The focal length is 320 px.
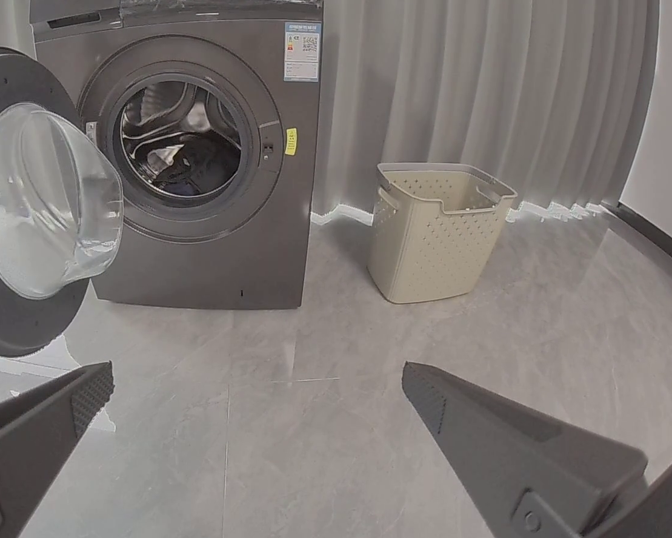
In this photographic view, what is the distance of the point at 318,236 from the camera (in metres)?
1.223

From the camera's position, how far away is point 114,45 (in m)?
0.384

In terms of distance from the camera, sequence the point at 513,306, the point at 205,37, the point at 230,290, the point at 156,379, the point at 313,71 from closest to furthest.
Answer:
the point at 205,37 → the point at 313,71 → the point at 156,379 → the point at 230,290 → the point at 513,306

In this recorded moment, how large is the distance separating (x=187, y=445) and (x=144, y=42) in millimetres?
786

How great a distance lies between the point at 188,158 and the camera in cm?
72.5

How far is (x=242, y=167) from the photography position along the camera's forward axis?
1.978 feet

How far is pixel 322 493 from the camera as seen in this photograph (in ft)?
1.765

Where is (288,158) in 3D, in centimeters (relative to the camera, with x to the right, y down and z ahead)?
(-9.1, -22.5, 61.1)

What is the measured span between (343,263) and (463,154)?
29.22 inches

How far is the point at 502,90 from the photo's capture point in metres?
1.198

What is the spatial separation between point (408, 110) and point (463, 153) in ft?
1.098

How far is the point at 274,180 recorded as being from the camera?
2.090 feet

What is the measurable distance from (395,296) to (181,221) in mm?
633

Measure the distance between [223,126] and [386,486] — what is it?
89.6 centimetres

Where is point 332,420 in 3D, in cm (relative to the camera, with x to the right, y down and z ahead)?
(0.5, 32.1, 66.1)

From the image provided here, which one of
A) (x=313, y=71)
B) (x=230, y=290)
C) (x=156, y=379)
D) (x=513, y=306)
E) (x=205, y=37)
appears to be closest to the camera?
(x=205, y=37)

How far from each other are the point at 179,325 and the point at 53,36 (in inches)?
29.59

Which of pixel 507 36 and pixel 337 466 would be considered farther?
pixel 507 36

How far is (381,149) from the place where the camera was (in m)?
1.219

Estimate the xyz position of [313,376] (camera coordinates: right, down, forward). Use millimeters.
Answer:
(-45, 253, 740)

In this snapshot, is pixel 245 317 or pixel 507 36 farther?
pixel 507 36

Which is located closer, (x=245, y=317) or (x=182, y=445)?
(x=182, y=445)

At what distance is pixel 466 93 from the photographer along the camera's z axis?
1171 mm
